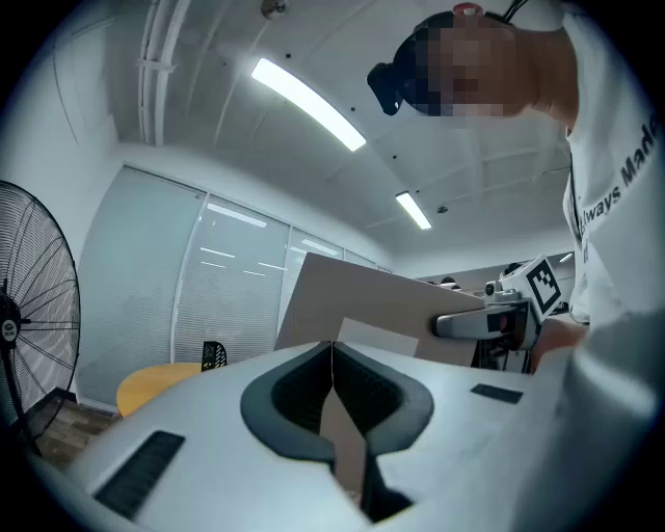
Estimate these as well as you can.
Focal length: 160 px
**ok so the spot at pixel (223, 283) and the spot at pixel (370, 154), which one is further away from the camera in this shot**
spot at pixel (370, 154)

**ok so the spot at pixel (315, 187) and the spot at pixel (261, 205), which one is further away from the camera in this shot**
spot at pixel (315, 187)

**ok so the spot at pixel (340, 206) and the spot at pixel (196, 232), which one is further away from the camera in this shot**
spot at pixel (340, 206)

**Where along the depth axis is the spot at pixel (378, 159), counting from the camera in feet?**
7.5

